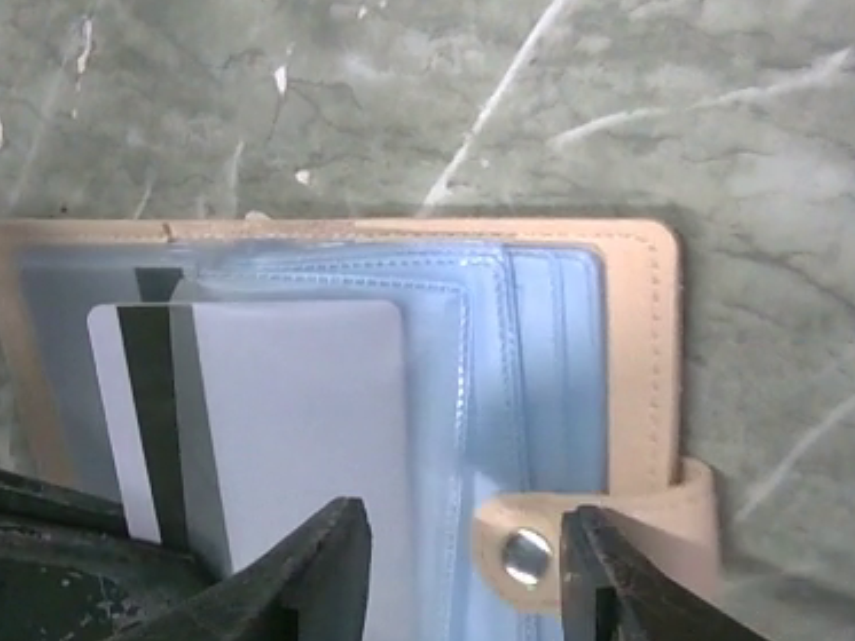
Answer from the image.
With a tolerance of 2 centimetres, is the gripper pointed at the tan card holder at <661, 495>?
No.
